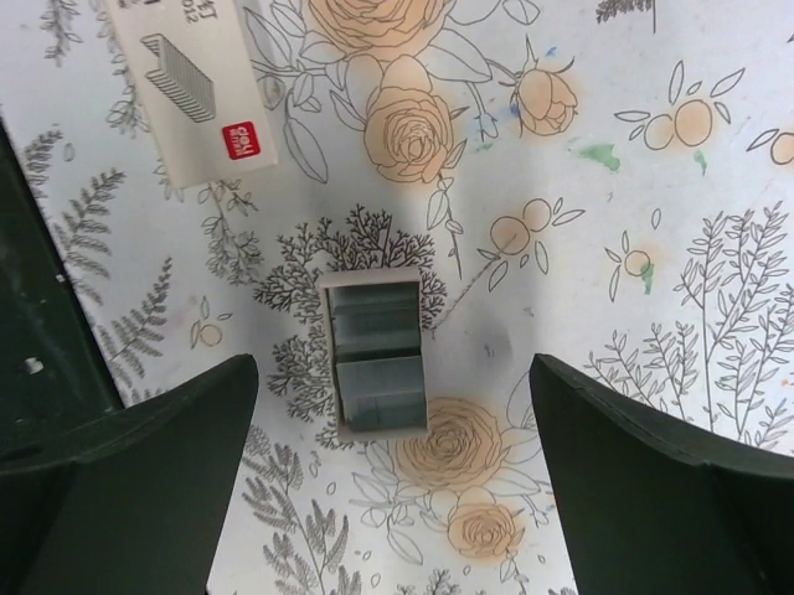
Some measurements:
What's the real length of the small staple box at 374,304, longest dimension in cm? 5.6
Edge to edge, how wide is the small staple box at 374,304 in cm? 2.9
